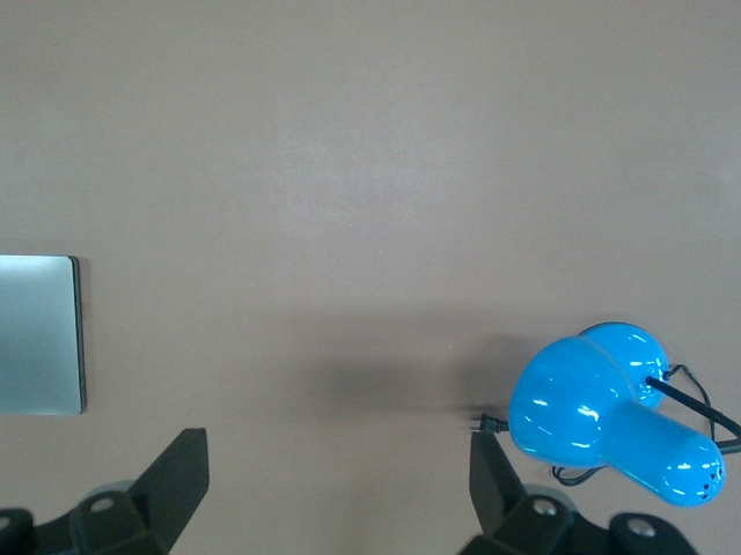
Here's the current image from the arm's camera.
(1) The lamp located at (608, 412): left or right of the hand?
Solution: right
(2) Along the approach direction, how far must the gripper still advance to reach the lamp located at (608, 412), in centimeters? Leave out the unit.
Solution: 16.9
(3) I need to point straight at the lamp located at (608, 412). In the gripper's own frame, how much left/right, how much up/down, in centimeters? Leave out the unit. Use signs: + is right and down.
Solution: [19.2, 6.2]
